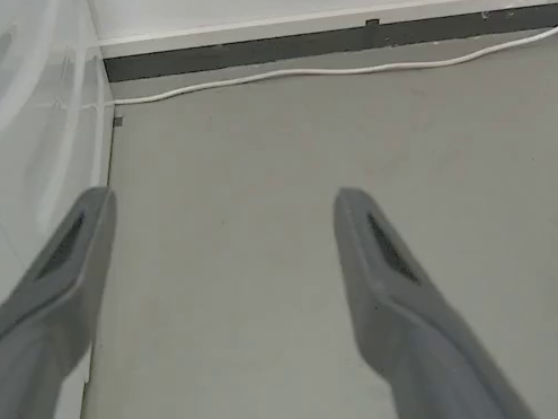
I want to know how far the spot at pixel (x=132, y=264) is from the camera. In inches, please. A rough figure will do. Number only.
24

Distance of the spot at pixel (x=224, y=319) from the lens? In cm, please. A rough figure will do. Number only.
56

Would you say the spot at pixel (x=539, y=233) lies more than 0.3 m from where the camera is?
yes

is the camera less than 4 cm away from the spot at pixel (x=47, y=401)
no

